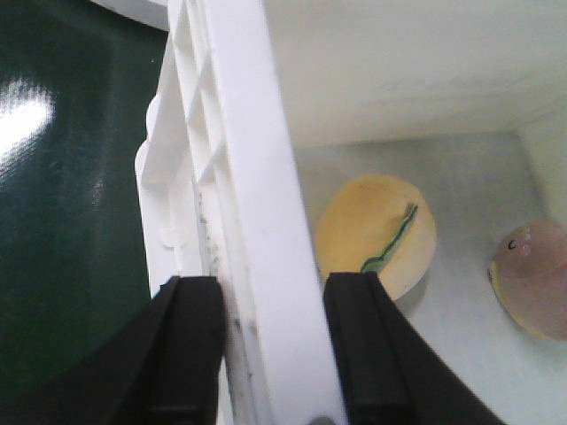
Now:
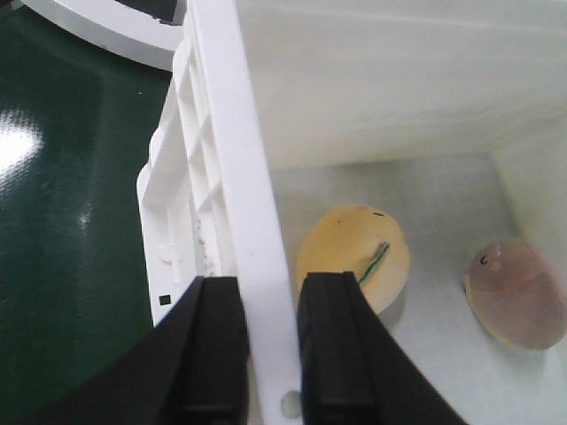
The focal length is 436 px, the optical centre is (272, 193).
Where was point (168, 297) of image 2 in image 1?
hidden
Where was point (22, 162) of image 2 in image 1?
[27, 139]
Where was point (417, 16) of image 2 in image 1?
out of view
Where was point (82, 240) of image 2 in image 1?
[94, 224]
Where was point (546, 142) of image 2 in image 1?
out of view
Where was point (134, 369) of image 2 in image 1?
on the gripper
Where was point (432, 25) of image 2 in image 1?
out of view
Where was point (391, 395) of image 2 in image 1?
on the gripper
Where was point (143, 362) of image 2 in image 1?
on the gripper
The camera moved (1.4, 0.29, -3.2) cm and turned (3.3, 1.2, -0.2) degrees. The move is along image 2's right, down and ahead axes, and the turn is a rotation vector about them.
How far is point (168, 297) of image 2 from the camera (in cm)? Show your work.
In image 1: hidden, so can't triangulate
Depth by eye ≈ 30.3 cm
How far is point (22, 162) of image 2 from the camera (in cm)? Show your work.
In image 1: (27, 139)
Lens distortion: small
Without the rotation = (27, 139) rotated by (-3.3, -1.2, 0.2) degrees = (16, 163)
Shift in x = 16 - 22 = -6 px, too small to triangulate
Depth by eye ≈ 35.2 cm
